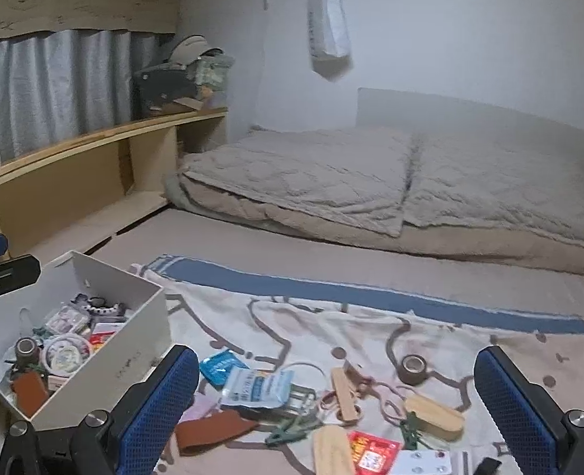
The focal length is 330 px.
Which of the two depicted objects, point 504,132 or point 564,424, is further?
point 504,132

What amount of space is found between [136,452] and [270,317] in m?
0.493

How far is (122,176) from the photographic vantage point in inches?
44.63

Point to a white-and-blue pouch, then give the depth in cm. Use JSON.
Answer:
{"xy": [256, 387], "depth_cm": 39.1}

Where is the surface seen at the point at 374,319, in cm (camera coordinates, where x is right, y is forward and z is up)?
(12.9, 49.6, -13.1)

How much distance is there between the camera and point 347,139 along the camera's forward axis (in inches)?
40.20

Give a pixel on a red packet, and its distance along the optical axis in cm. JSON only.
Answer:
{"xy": [374, 456], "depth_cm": 30.6}

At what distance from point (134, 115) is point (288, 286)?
1.038 metres

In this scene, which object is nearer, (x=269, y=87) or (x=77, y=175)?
(x=77, y=175)

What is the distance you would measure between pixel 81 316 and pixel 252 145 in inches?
30.79

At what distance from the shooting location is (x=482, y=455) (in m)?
0.277

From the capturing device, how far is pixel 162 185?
1140mm

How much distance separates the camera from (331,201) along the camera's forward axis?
0.880 meters

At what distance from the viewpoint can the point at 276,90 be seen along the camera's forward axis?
120.0cm

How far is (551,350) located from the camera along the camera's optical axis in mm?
385

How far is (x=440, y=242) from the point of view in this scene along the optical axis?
30.53 inches

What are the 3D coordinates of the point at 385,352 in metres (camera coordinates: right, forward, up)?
(0.139, 0.460, -0.175)

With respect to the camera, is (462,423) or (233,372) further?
(233,372)

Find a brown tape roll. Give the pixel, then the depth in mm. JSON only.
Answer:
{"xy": [413, 369], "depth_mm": 411}

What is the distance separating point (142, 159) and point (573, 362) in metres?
1.378
